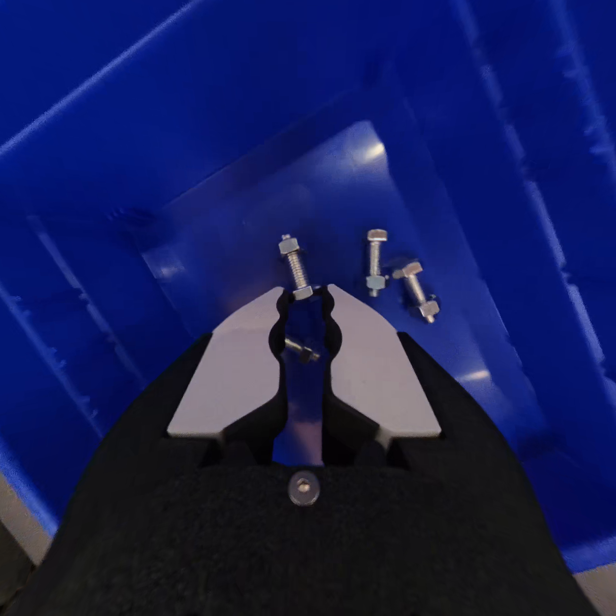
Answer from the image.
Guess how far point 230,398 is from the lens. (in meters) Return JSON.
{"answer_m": 0.070}
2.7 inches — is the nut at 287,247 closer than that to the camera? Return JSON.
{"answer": false}
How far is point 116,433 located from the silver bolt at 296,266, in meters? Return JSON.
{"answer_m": 0.100}
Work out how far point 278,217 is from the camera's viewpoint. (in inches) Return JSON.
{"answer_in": 6.2}
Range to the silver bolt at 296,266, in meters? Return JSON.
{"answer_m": 0.137}
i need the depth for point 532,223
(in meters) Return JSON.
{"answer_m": 0.108}
